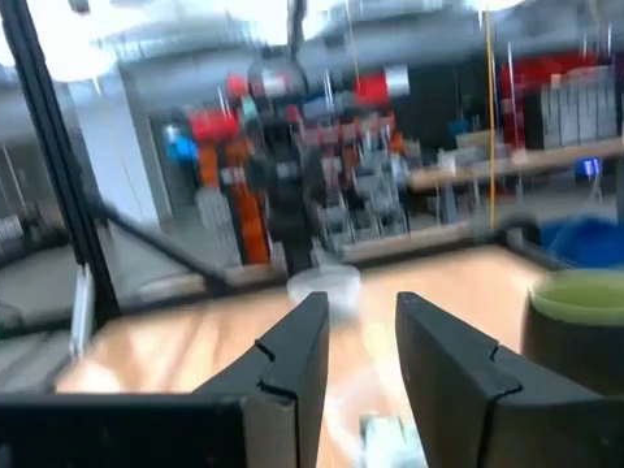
Q1. Compute the distance along the gripper's forward axis from the finger tips to the dark green mug. I need it in m.
A1. 0.148 m

Q2. Looking at this wrist-camera photo, should the end effector go up or down to be pointed right at the dark green mug?
A2. Down

Q3. Relative to where the hand is now, is the dark green mug left or right?
A3. Right

